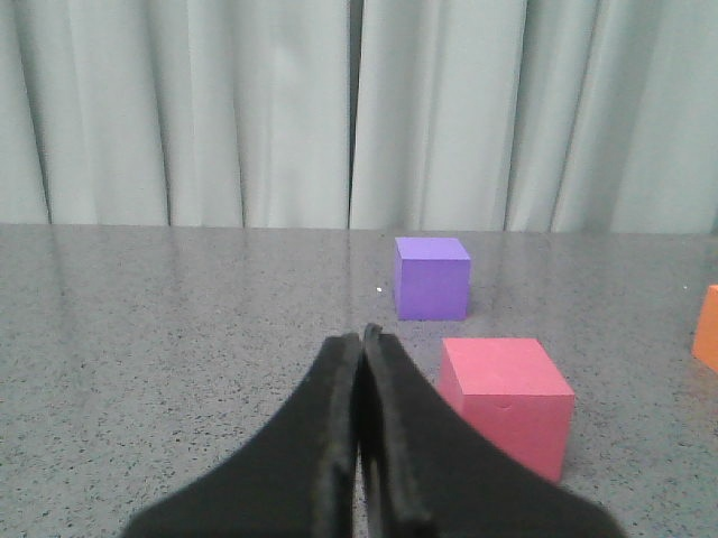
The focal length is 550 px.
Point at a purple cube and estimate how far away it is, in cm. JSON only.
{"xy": [432, 266], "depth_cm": 47.9}
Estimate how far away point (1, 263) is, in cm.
59.5
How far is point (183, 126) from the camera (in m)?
0.692
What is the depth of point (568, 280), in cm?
59.3
